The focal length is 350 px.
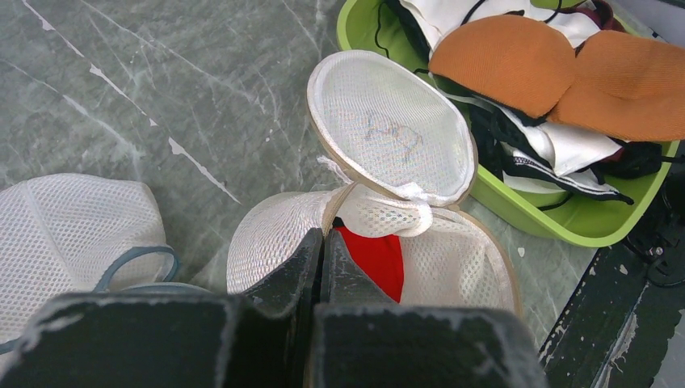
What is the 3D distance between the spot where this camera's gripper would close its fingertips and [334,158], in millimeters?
107

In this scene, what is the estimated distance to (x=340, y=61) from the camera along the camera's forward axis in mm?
293

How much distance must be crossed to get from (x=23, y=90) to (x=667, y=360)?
725 mm

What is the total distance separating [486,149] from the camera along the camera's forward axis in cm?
34.0

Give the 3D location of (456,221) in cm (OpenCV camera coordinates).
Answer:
(8.6, 1.9, 26.1)

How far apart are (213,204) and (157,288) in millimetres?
93

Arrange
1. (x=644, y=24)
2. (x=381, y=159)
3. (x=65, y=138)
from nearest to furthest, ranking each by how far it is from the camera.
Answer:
(x=381, y=159) < (x=65, y=138) < (x=644, y=24)

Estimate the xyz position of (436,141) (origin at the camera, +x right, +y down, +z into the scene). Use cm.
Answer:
(8.3, -4.7, 30.3)

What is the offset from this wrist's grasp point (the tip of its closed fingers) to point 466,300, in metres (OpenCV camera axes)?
(0.097, 0.059, 0.105)

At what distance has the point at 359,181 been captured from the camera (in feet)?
0.787

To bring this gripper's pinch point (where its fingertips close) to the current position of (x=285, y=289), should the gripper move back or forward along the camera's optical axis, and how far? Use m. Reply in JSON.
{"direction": "back", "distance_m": 0.066}

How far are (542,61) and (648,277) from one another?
11.52 inches

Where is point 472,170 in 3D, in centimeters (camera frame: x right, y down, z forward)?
(10.9, -2.2, 29.1)

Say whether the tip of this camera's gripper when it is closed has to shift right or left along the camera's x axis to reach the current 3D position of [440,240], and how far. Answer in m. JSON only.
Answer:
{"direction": "right", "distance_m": 0.084}

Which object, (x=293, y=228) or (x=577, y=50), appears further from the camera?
(x=577, y=50)

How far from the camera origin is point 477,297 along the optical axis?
0.251 m

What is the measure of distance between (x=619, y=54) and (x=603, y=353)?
11.78 inches

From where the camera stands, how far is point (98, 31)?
0.371 meters

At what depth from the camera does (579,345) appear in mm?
365

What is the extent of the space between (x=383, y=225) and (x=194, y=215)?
205 millimetres

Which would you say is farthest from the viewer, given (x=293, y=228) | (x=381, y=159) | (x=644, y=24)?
(x=644, y=24)

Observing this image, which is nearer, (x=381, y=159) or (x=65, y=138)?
(x=381, y=159)

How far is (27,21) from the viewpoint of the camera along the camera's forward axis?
361 mm

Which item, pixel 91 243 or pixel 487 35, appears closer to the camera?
pixel 91 243

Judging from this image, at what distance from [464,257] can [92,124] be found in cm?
36.9

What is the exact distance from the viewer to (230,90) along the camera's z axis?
1.242 ft

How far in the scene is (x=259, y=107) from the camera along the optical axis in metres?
0.379
